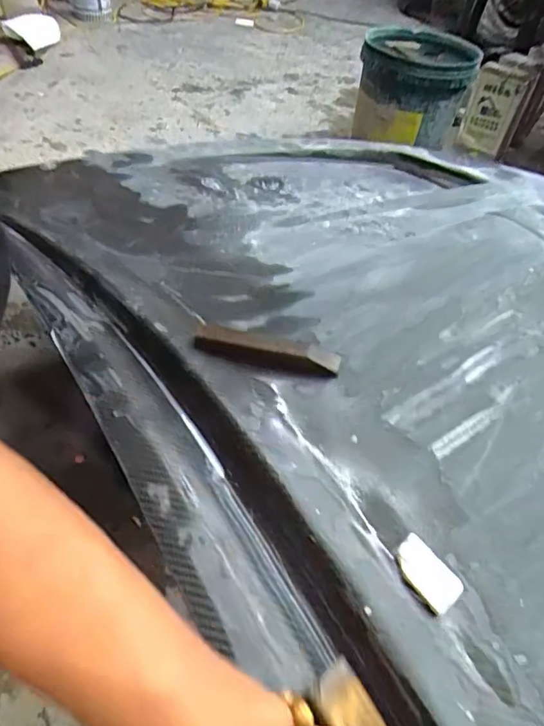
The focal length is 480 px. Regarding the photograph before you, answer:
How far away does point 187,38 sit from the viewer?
2140 millimetres

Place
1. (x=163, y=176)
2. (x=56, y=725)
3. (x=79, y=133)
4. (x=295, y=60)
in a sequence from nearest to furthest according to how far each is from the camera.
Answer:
1. (x=56, y=725)
2. (x=163, y=176)
3. (x=79, y=133)
4. (x=295, y=60)

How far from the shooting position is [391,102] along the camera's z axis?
4.265 ft

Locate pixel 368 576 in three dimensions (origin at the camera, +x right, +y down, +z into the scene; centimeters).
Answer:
(6.6, 14.5, 32.4)

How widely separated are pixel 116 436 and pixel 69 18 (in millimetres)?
2524

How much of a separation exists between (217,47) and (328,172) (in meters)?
1.906

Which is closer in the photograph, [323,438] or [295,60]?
[323,438]

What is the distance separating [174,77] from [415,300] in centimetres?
190.4

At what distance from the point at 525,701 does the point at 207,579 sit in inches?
8.31

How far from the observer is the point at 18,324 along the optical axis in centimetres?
88.1

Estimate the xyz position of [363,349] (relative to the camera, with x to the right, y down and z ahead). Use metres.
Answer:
(0.087, -0.013, 0.451)

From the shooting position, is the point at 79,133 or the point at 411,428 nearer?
the point at 411,428

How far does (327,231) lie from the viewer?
606 mm

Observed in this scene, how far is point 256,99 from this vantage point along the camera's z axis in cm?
183.5

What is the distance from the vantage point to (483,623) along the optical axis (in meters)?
0.315

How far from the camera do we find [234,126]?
64.95 inches

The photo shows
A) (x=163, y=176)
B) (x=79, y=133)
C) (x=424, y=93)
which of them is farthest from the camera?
(x=79, y=133)

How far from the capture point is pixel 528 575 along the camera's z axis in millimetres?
330

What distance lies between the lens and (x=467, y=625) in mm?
314

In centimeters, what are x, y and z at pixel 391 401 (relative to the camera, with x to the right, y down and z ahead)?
(10.4, 3.4, 41.6)

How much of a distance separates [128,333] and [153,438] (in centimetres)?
13.7

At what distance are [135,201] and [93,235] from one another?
0.096 meters

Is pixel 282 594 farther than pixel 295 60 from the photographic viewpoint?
No
